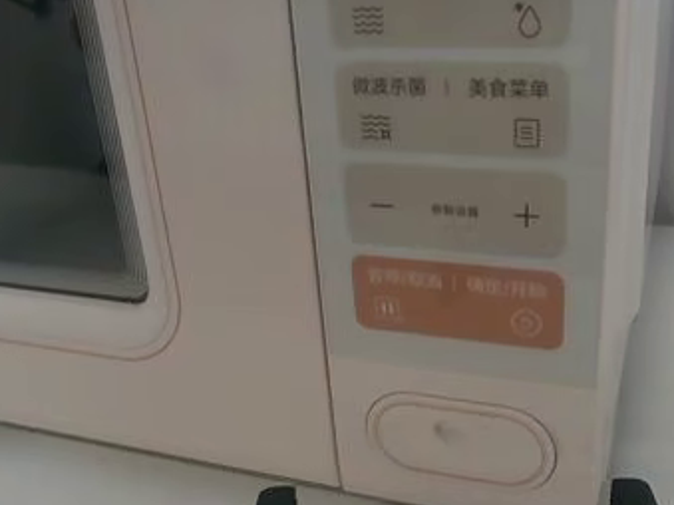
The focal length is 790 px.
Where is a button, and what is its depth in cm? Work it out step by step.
Location: (464, 440)
Edges: (368, 426), (555, 455)
Apparent span = √((555 − 368)² + (455 − 426)²) = 189 px
Physical span ≈ 5.6 cm
Distance from the camera = focal length × physical span / apparent span = 790 × 5.6 / 189 = 23.4 cm
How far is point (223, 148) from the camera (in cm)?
21.2
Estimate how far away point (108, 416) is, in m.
0.278
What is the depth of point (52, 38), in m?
0.221
